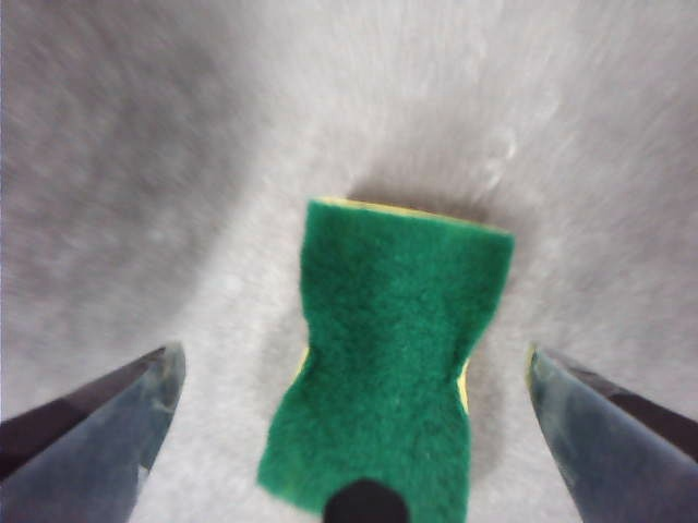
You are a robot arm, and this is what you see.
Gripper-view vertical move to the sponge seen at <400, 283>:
up
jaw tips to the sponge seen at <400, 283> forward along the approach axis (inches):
0.9
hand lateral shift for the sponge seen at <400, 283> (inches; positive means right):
+0.5
